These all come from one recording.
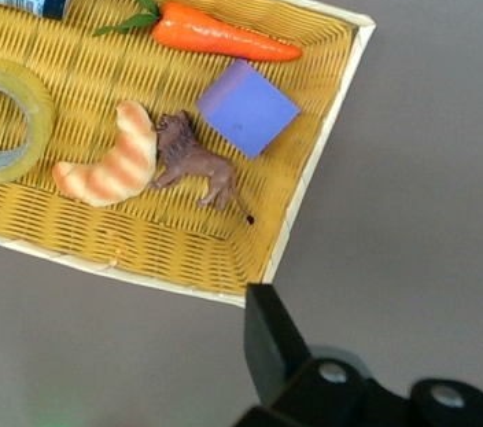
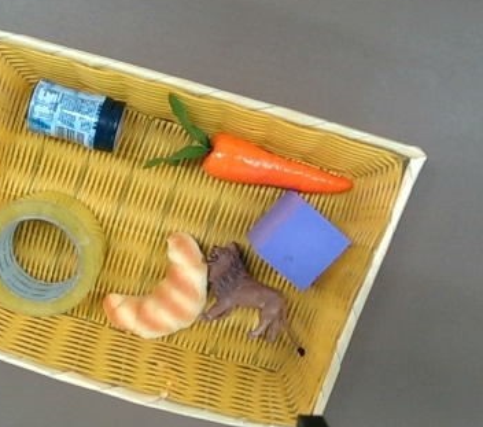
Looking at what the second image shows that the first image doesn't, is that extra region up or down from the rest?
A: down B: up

B

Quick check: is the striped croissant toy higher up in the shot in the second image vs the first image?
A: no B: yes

A

